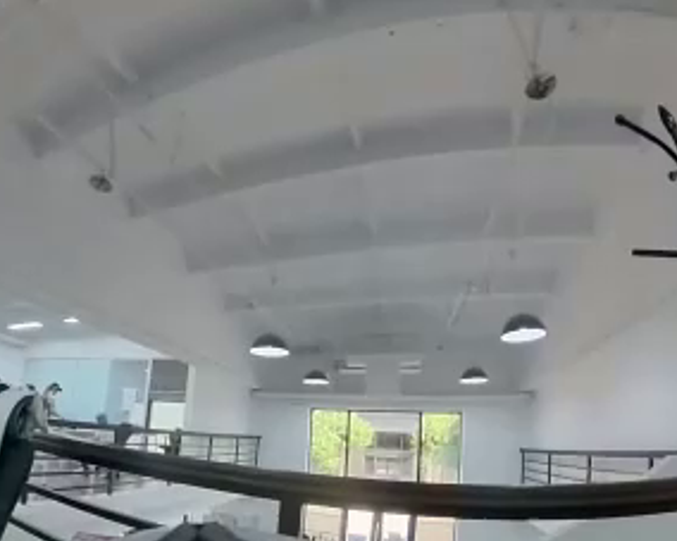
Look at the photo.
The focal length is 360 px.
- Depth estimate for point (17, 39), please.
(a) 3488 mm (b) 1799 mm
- (b)
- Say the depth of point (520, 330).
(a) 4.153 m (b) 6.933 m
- (a)
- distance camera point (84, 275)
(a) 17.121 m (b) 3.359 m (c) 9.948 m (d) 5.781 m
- (b)
